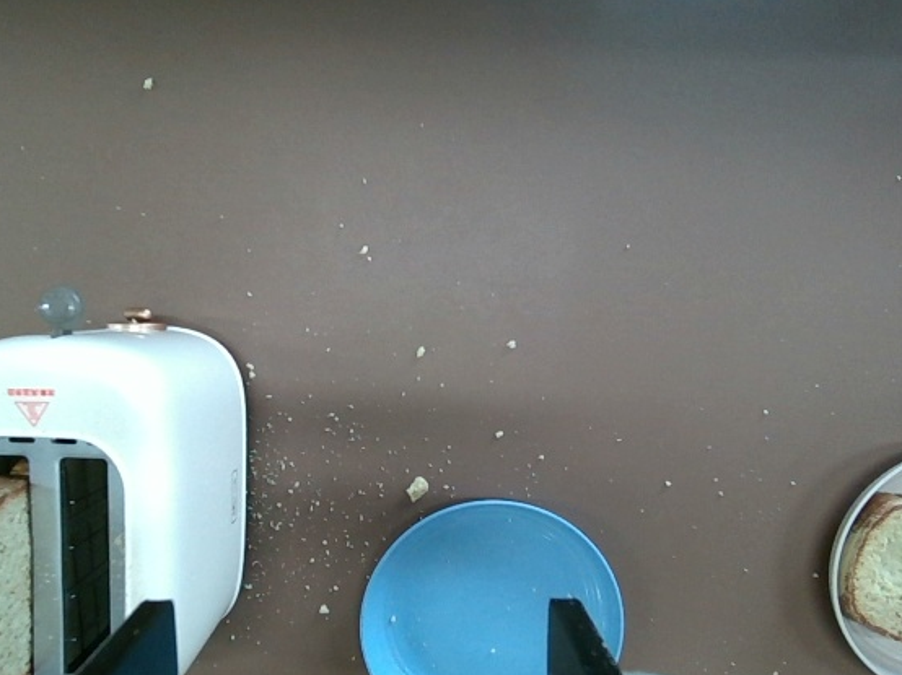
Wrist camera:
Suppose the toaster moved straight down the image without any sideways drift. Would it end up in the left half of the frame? Yes
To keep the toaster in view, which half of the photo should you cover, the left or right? Right
